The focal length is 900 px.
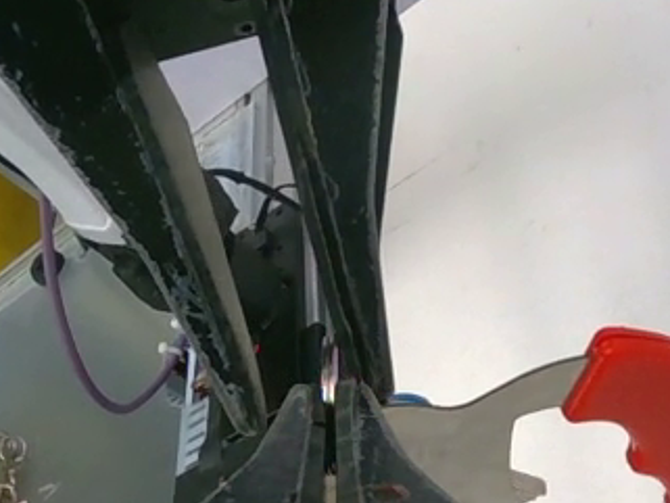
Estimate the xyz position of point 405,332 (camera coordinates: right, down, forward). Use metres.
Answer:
(0.043, 0.050, 0.545)

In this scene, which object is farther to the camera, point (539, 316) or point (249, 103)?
point (249, 103)

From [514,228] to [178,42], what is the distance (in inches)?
16.39

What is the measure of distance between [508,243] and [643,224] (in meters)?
0.085

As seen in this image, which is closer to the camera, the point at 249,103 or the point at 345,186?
the point at 345,186

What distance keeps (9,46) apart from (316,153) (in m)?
0.045

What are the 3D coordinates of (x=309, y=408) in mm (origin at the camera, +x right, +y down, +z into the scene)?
(-4, 22, 127)

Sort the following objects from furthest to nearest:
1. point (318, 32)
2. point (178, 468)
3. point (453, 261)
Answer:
point (178, 468) > point (453, 261) > point (318, 32)

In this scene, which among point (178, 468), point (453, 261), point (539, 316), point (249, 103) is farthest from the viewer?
point (249, 103)

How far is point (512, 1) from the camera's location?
2.232ft

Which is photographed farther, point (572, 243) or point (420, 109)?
point (420, 109)

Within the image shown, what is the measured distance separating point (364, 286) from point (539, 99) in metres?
0.472

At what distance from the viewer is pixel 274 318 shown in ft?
1.999

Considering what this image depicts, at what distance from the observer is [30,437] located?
2.571ft

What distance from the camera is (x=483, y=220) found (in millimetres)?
559

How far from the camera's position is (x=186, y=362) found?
686mm

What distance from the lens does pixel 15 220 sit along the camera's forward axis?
307.8 cm

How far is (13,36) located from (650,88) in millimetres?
469

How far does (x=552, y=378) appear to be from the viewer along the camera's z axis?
0.164 m

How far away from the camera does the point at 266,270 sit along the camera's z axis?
64.3cm

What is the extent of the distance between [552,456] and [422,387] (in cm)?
10.1

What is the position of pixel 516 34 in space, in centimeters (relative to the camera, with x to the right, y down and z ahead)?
(13.0, -15.4, 64.9)

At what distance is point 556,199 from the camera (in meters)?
0.527
